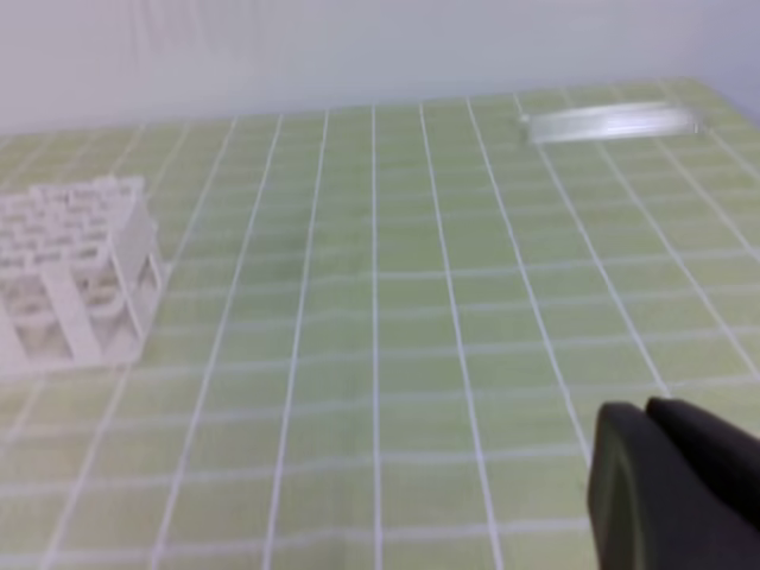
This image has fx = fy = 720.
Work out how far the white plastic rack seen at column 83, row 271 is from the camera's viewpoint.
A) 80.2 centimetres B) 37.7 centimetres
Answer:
B
